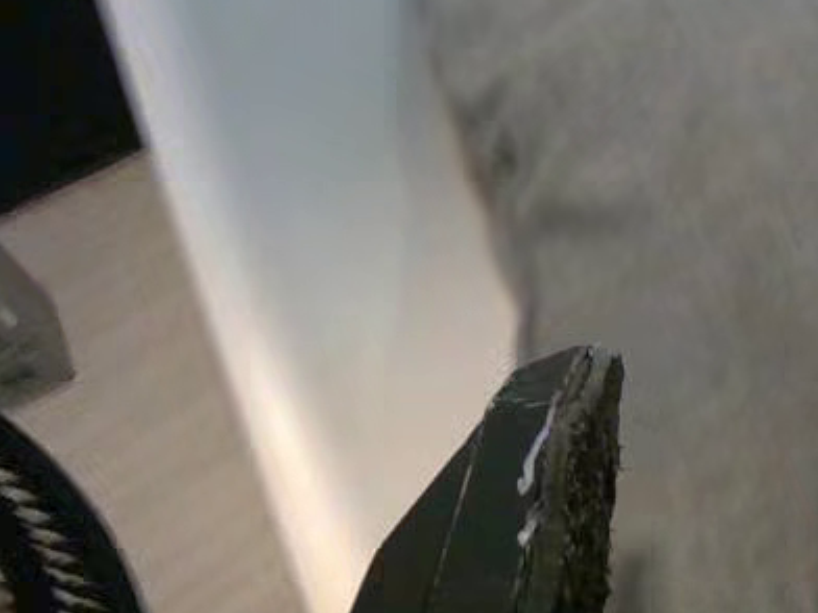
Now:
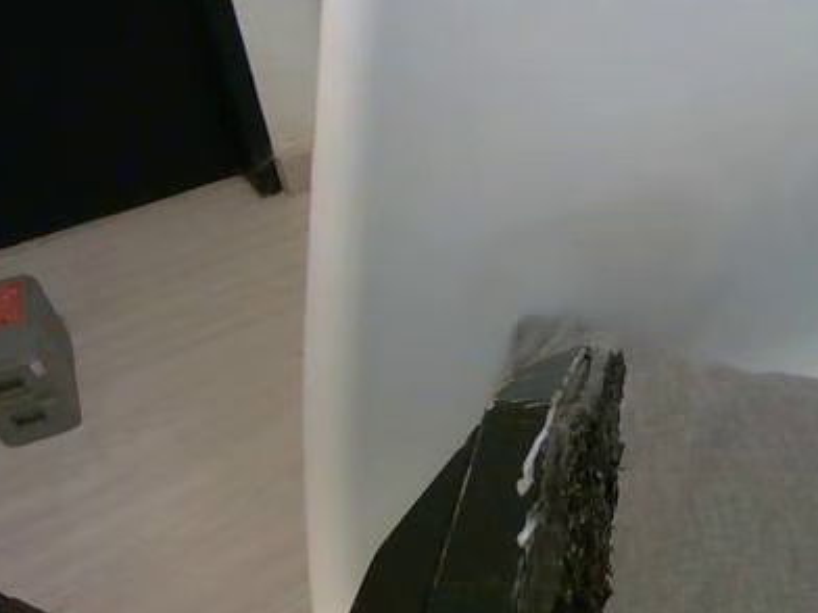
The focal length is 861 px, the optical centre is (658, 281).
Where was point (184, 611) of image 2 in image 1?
[204, 524]
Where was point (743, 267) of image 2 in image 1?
out of view
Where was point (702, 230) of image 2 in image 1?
out of view
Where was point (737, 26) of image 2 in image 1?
out of view
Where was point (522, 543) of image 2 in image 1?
on the gripper
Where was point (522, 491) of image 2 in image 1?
on the gripper
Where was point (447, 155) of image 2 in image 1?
out of view
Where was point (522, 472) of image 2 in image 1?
on the gripper
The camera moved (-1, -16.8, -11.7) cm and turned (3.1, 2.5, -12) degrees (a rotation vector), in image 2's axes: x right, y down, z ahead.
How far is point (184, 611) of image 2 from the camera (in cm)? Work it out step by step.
Same point in image 1: (204, 524)
Lens distortion: small
With the camera's turn undone = (204, 524) rotated by (-3.1, -2.5, 12) degrees = (100, 473)
Parallax in y = 473 - 611 = -138 px
Pixels from centre = 473 - 281 = 192 px
Depth = (focal length * move down - pixels from centre * move ahead) / parallax = (861 * (-16.8) - 192 * (-11.7)) / (-138) = (-14464.8 - (-2246.4)) / (-138) = -12218.4 / (-138) = 88.5 cm
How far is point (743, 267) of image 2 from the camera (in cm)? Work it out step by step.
Same point in image 1: out of view, so can't triangulate
Depth ≈ 42.6 cm
